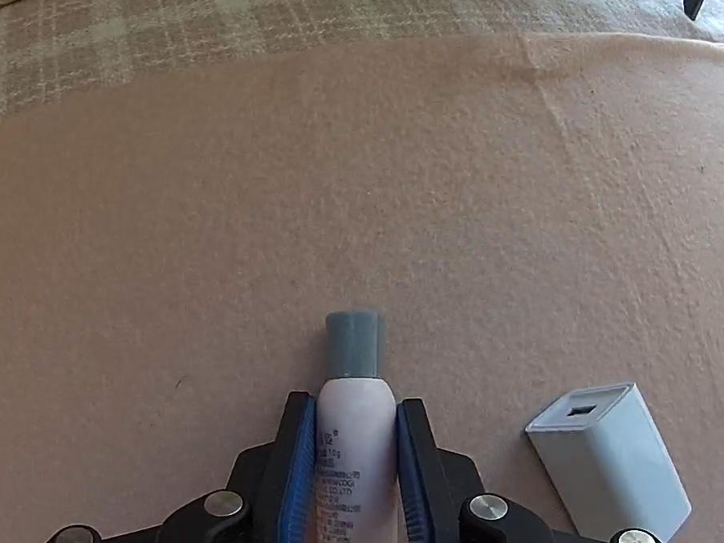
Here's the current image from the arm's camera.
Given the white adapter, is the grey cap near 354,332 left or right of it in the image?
left
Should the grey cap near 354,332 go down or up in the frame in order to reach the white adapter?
down
